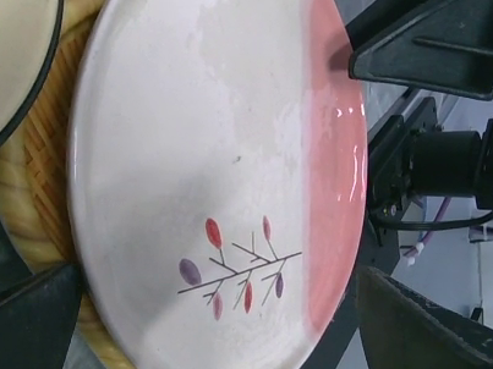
<question>How far does the hand have to reach forward to get level with the cream plate at (217,153), in meters? Round it. Reply in plain English.</question>
<answer>Close to 0.06 m.</answer>
